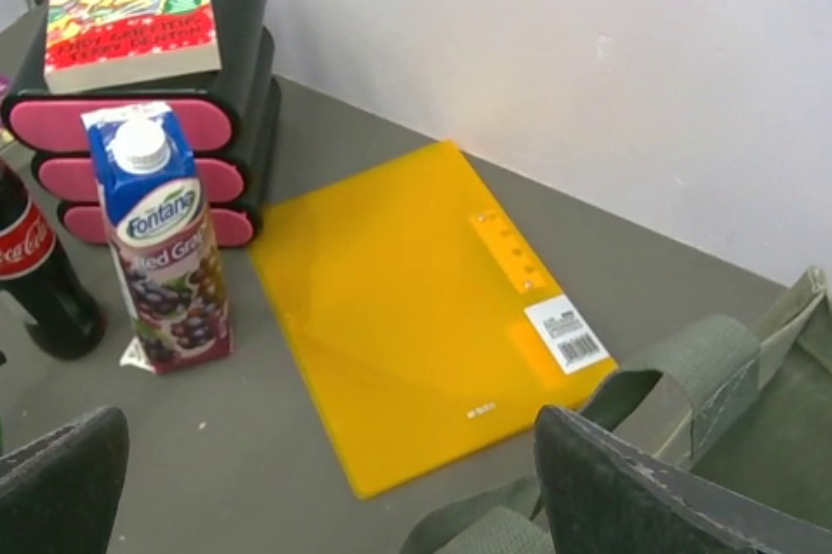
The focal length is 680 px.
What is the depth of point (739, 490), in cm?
34.2
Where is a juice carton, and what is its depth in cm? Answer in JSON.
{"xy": [165, 247], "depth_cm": 46.3}
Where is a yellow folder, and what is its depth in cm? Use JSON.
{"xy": [417, 308], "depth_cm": 61.5}
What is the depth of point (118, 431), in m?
0.144
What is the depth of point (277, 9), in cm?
73.8
